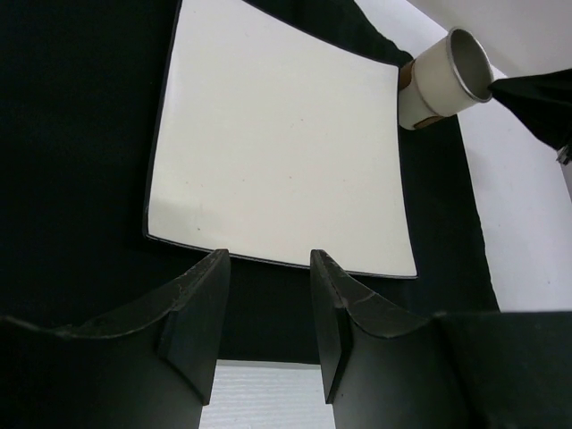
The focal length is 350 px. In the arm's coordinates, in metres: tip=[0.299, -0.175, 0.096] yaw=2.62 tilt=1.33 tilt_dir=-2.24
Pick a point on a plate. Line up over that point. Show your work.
Plate: at (286, 143)
Where the gripper would land: (213, 289)
Offset right in the picture ≈ 0.046 m
Offset up in the picture ≈ 0.115 m
Picture right, in the arm's axes = (cos(yaw), sin(yaw)) = (cos(2.62), sin(2.62)) = (-0.867, 0.498)
Picture up, in the arm's axes = (-sin(yaw), cos(yaw)) = (-0.498, -0.867)
Move = offset right × picture right + offset up × picture up = 0.046 × (-0.867, 0.498) + 0.115 × (-0.498, -0.867) = (-0.097, -0.077) m
Goal = tip + move = (0.299, -0.175) + (-0.097, -0.077) = (0.202, -0.252) m
Distance to move = √((-0.097)² + (-0.077)²) = 0.124 m
Lined up already (within 0.02 m)? 0.124 ≥ 0.02, so no
